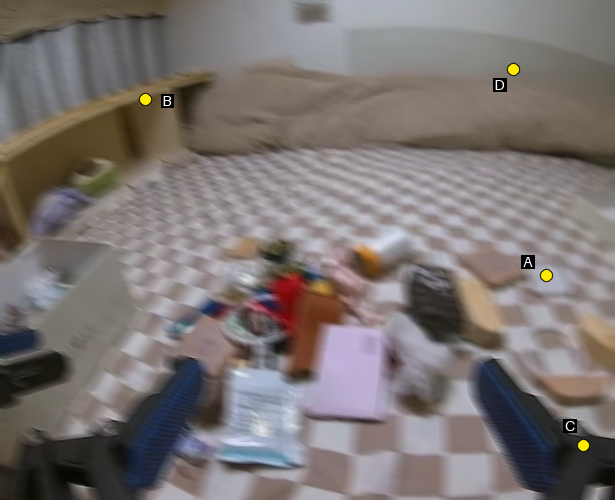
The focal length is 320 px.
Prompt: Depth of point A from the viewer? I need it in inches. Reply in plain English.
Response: About 13.6 inches.

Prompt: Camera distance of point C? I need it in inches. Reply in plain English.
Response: It's about 1.7 inches away.

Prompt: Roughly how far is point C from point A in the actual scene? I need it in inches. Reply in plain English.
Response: Roughly 15.8 inches in a straight line.

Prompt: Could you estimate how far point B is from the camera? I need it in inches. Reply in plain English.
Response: Approximately 39.3 inches.

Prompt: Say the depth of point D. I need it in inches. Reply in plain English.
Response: I'd say 33.9 inches.

